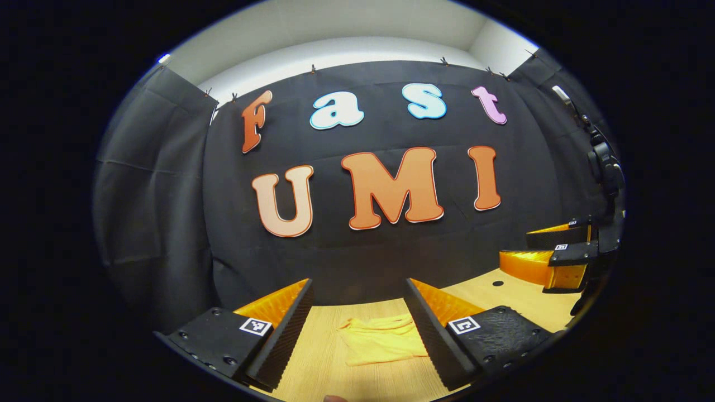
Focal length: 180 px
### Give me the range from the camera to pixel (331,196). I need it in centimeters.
Close to 68.3 centimeters.

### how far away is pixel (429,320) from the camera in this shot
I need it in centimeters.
Depth: 7.0 centimeters.

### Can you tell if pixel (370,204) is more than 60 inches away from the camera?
no

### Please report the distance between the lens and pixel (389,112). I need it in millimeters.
Maybe 659 millimeters.

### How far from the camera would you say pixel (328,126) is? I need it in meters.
About 0.687 meters.

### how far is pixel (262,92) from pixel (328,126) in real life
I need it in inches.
~21.5 inches

